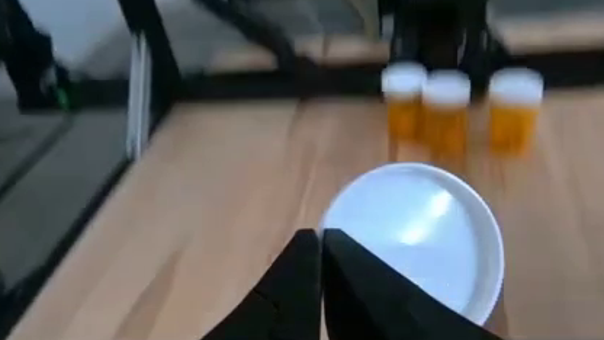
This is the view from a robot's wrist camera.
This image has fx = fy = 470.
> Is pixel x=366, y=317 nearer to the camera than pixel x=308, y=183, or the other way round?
Pixel x=366, y=317
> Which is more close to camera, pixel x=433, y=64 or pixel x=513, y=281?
Pixel x=513, y=281
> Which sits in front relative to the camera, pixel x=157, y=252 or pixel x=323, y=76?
Pixel x=157, y=252
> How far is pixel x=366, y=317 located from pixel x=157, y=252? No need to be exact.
16 in
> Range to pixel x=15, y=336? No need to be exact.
16 in
